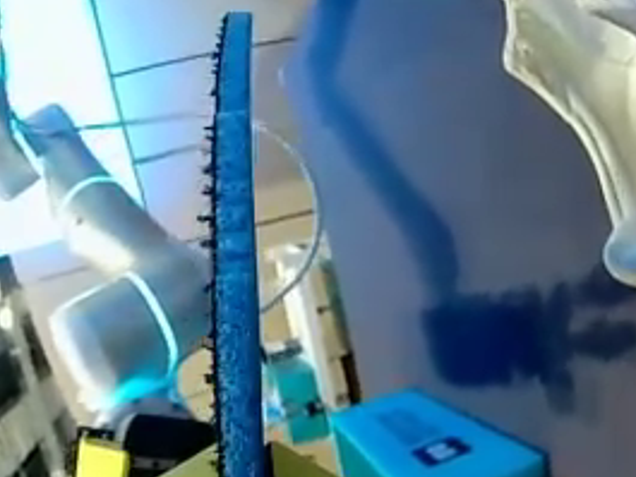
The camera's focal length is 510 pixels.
Give the depth of pixel [159, 183] relative to the camera. Report lengths in cm.

approx. 214.9 cm

What's the distance from my viewpoint to pixel [387, 447], in cm?

approx. 57.4 cm

Could you check which is nearer to the camera, pixel [423, 439] or pixel [140, 437]?

pixel [140, 437]

Please tell me the depth of pixel [476, 25] as seen from the camera. Report lengths in cm.

approx. 40.1 cm

